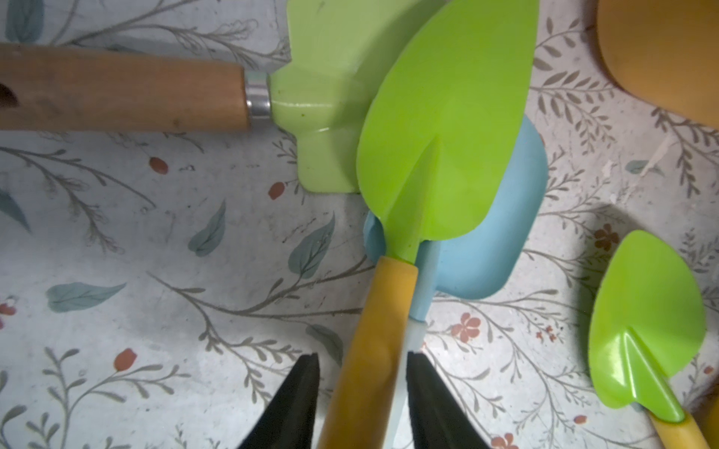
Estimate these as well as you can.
Input: Point x=364, y=400 vs the pale blue shovel seen at x=485, y=264, which is nearer the lens? Reply in plain English.
Output: Point x=364, y=400 is the nearer one.
Input: In terms of distance from the camera, does the wooden-handled trowel seen at x=322, y=98 exceed point x=531, y=260?
Output: No.
Input: how about point x=208, y=337, is it farther than 7.9 centimeters from the camera
Output: Yes.
Input: Under 5 centimeters from the camera, point x=247, y=222?
Output: No.
Input: i need the depth for point x=212, y=270
In cm, please. Reply in plain English.
Output: 11.4 centimeters, roughly.
